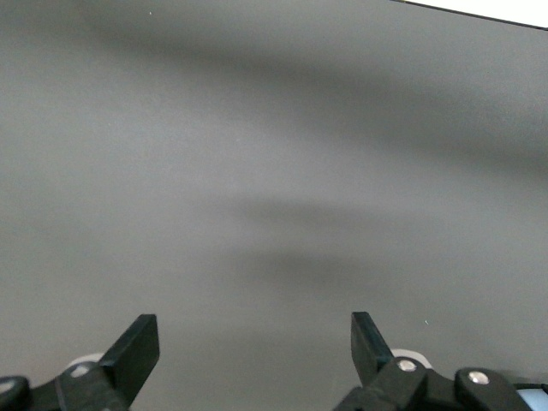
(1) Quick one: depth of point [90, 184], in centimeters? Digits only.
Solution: 47.2
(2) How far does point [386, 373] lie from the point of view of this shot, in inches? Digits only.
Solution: 4.1
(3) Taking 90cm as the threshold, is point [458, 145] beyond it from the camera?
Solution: No.
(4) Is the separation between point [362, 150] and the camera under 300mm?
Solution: No.
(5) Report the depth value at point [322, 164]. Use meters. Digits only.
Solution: 0.490
